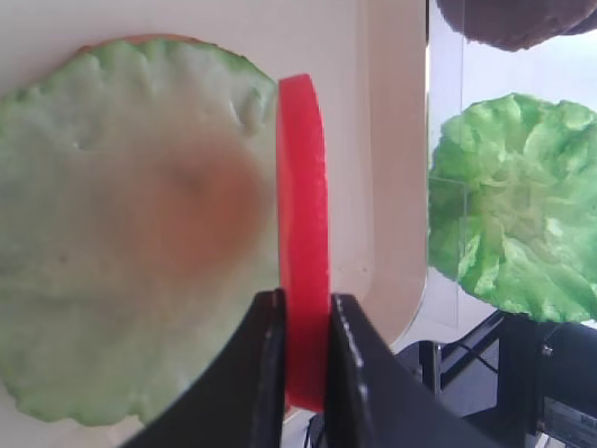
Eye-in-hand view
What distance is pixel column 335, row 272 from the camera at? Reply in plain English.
The depth is 25.6 centimeters.

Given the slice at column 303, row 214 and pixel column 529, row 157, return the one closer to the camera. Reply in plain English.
The slice at column 303, row 214, I think.

